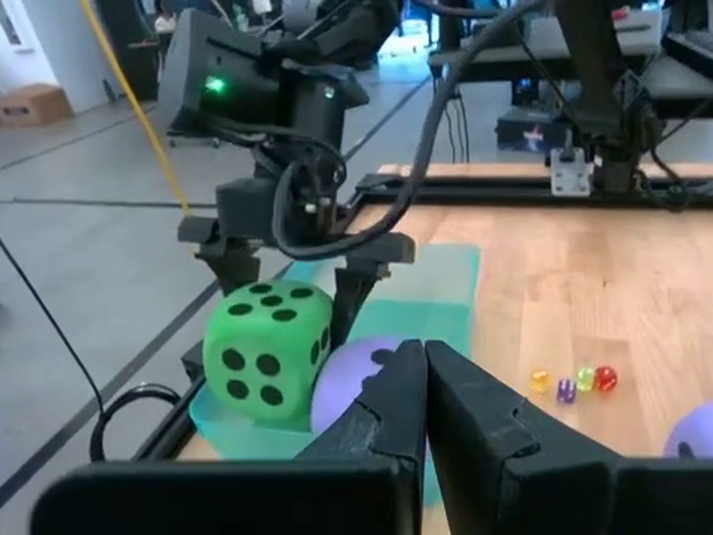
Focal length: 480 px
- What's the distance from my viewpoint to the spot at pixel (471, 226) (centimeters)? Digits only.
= 65.5
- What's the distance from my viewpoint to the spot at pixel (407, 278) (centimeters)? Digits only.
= 53.5
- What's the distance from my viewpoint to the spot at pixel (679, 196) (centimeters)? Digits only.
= 60.8
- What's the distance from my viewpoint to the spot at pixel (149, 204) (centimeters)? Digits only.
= 339.3
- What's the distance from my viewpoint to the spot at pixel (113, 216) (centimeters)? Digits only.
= 327.9
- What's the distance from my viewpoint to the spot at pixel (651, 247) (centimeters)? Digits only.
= 54.8
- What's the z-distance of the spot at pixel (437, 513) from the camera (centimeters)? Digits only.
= 31.4
